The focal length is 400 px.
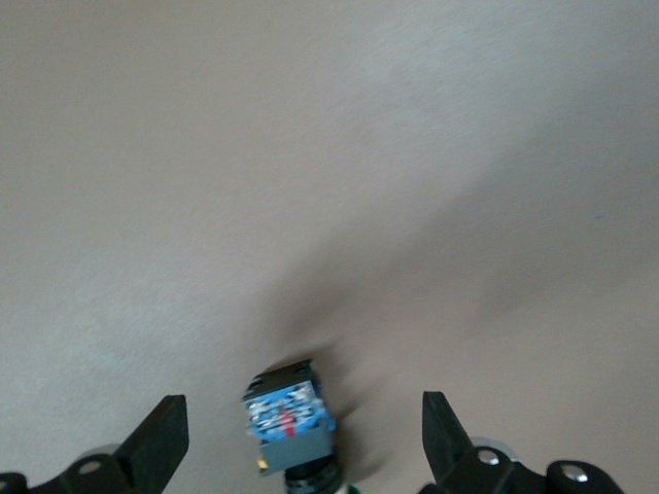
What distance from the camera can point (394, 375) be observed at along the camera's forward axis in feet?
0.694

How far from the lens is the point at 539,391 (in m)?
0.213

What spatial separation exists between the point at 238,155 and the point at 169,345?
0.105m

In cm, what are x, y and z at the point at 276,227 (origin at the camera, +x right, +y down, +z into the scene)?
(-2.9, -1.2, 20.3)

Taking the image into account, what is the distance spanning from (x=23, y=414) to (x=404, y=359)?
0.205 meters

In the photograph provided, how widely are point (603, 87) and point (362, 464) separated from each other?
0.232 m

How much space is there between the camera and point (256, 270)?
8.08 inches

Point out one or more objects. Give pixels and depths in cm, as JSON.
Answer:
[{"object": "button", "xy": [291, 417], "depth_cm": 18.5}]

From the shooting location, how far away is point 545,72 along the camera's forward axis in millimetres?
196

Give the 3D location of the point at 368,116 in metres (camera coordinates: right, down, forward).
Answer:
(0.018, -0.067, 0.198)

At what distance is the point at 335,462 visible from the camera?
200 millimetres

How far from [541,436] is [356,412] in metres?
0.101

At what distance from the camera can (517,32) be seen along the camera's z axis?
194mm

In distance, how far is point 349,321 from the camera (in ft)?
0.684

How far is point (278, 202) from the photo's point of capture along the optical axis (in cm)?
20.2
